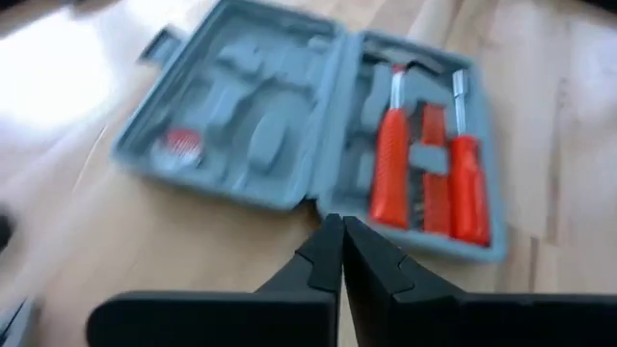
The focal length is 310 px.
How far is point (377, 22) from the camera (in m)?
0.343
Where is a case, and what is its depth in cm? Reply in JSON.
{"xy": [252, 128], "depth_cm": 23.5}
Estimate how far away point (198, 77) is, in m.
0.248
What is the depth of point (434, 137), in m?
0.244
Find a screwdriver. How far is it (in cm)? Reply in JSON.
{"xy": [469, 208], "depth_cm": 20.7}
